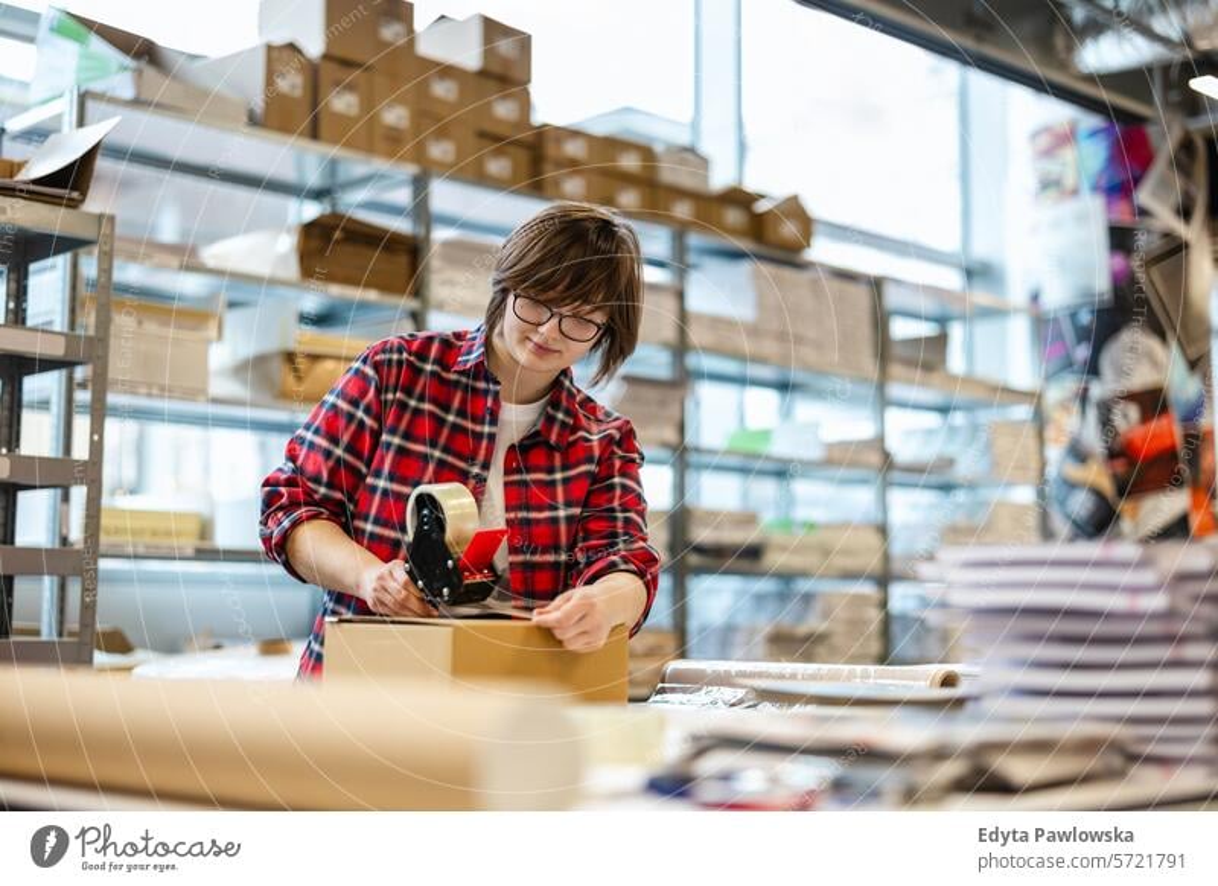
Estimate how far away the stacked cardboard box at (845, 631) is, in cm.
444.1
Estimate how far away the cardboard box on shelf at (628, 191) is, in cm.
357.2
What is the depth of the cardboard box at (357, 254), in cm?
312.7
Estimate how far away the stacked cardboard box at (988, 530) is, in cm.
482.4
